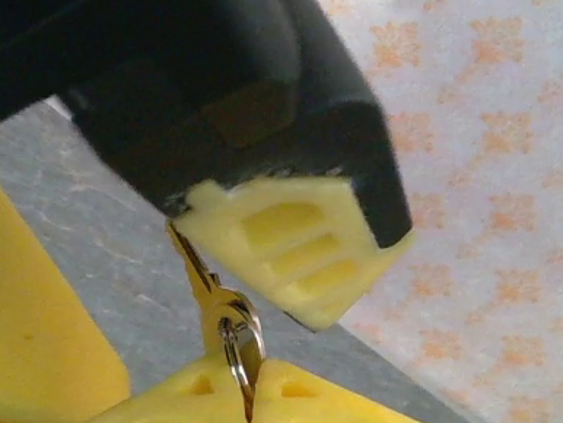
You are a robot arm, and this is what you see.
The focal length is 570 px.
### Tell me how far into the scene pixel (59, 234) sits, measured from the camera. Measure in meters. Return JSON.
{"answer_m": 0.527}

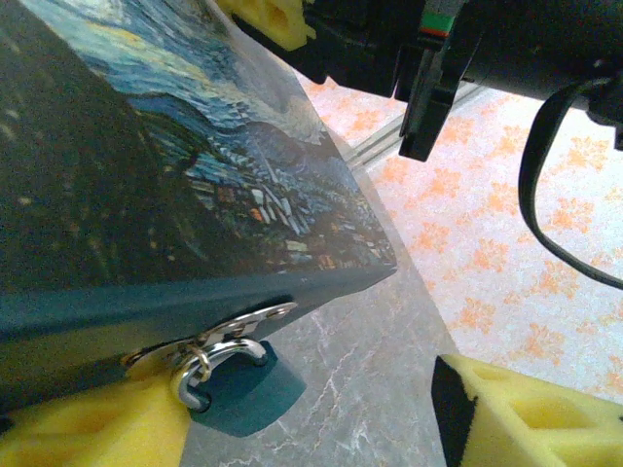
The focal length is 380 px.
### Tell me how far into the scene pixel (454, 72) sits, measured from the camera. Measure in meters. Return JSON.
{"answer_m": 0.093}

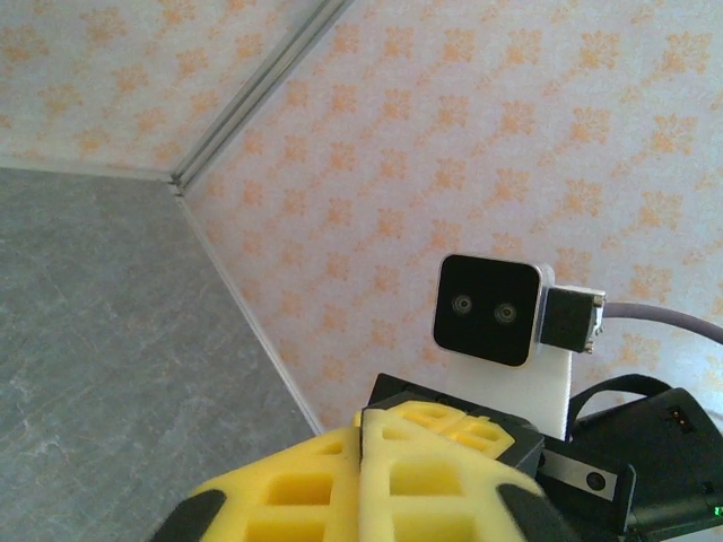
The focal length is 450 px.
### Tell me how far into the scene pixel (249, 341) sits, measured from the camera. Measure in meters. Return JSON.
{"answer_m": 0.743}

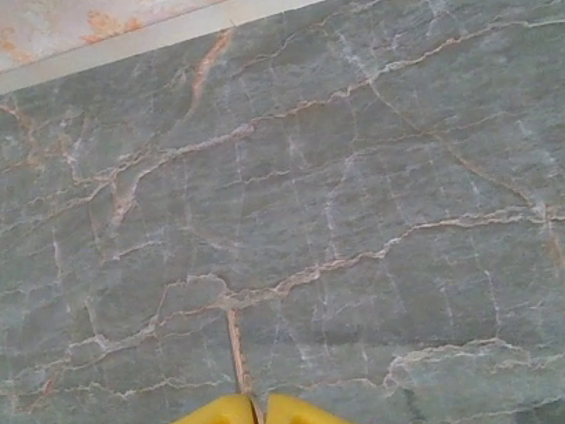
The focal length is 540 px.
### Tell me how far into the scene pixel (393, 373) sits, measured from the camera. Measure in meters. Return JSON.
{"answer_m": 0.165}

